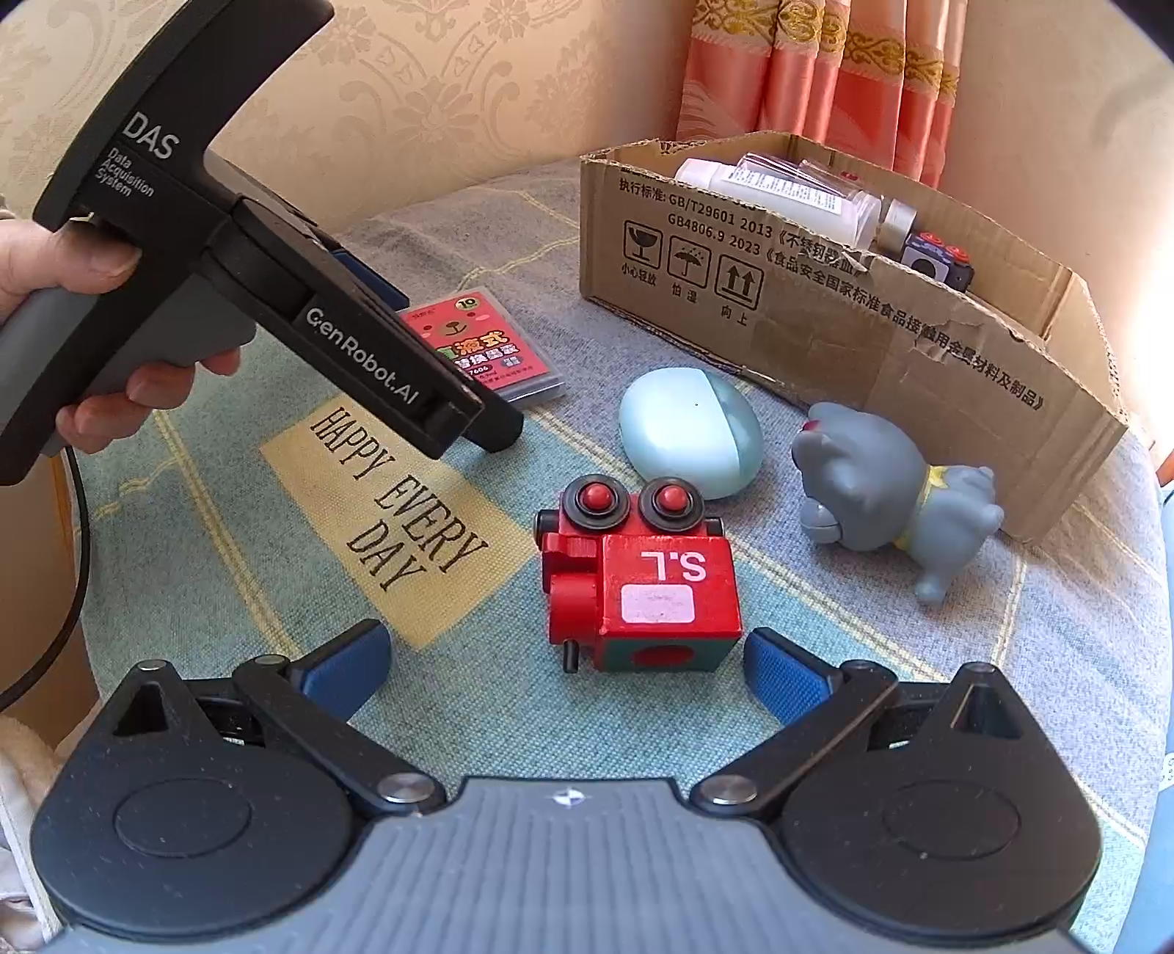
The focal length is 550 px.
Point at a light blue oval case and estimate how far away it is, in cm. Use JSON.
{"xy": [690, 434], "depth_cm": 18.0}
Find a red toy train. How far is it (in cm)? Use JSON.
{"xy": [639, 573], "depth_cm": 13.7}
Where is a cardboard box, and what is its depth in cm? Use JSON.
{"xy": [844, 323], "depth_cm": 18.1}
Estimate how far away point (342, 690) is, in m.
0.10
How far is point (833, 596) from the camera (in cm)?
16.6
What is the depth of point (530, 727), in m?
0.14
